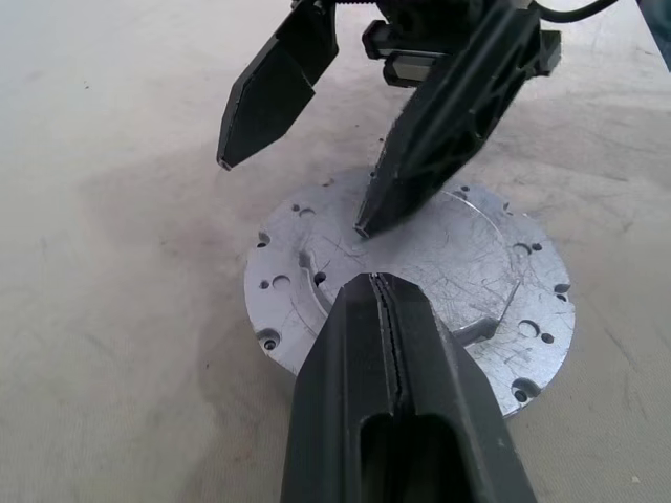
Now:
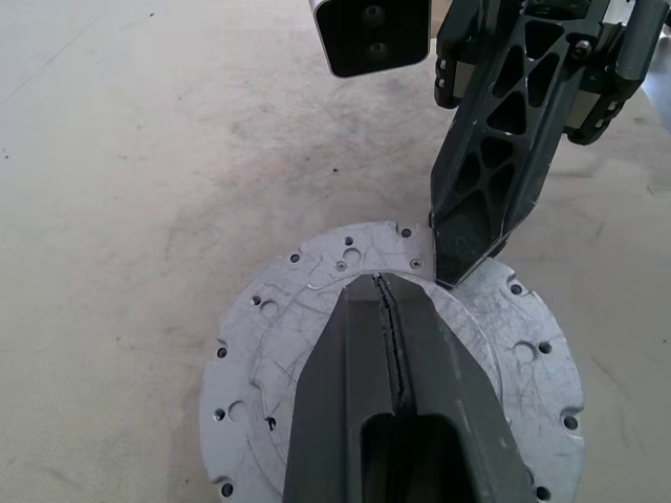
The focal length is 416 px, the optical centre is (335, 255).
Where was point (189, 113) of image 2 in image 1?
hidden
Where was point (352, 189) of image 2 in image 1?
hidden
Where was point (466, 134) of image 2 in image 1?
moved
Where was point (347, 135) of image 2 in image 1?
hidden
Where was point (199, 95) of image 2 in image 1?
hidden
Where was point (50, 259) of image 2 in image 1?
[112, 170]
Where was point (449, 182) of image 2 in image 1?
moved
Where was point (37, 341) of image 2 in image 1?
[90, 232]
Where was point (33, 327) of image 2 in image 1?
[88, 221]
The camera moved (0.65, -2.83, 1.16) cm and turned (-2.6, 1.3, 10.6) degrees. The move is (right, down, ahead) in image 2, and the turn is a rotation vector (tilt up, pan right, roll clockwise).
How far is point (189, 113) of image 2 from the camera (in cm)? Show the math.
Match in image 1: hidden, so can't triangulate
Depth by eye ≈ 21.9 cm
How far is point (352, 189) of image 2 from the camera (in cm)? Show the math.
Match in image 1: hidden, so can't triangulate
Depth by eye ≈ 17.9 cm
